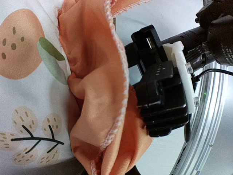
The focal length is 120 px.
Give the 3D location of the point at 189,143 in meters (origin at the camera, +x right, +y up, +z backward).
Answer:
(0.195, -0.147, -0.253)

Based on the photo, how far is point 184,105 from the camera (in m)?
0.05

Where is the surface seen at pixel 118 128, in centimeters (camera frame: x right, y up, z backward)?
(0.3, -2.3, -6.4)

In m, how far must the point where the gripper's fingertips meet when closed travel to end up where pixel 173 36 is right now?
0.15

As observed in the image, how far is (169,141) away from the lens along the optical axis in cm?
24.6

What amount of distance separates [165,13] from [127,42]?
137mm

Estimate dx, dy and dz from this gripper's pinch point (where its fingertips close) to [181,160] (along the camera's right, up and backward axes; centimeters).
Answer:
(18.0, -14.2, -15.6)

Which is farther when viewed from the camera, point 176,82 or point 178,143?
point 178,143

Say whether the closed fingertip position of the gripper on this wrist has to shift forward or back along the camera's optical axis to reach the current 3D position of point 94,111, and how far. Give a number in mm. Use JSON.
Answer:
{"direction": "back", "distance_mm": 23}

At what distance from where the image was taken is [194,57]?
0.12 m

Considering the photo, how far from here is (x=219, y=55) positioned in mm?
95

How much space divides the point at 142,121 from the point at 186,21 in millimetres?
327

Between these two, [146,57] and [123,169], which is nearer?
[123,169]

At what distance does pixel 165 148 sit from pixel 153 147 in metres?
0.03

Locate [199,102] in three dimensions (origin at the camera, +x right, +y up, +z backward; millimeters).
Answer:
(222, -44, -261)

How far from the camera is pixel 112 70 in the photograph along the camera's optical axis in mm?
72

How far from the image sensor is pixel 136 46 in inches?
4.98

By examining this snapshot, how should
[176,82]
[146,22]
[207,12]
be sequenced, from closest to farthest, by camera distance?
[176,82] → [207,12] → [146,22]

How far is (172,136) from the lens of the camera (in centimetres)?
24.6

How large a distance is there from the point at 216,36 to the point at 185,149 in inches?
11.08

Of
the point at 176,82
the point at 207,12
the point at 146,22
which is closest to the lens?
the point at 176,82

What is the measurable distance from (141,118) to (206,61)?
0.14m

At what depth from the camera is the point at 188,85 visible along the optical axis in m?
0.06

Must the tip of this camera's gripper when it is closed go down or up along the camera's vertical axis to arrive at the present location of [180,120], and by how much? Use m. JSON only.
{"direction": "up", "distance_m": 0.035}

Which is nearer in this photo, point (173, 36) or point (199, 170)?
point (173, 36)

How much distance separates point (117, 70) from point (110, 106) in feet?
0.07

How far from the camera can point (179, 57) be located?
7.3 centimetres
